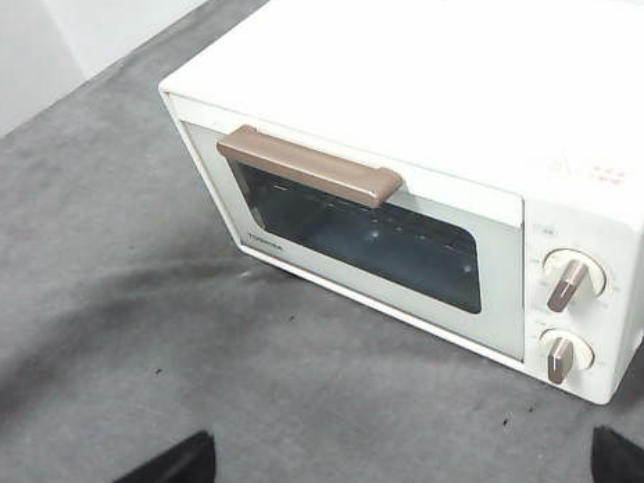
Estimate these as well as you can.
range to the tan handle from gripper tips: 27.6cm.
